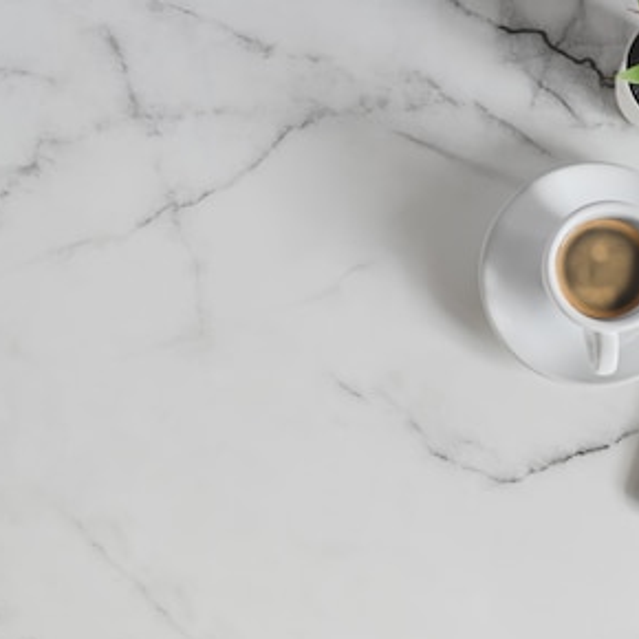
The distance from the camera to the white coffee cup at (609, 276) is 98.2 cm.
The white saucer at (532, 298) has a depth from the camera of 99.3 cm.
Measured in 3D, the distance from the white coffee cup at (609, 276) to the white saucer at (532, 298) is 4.1 cm.
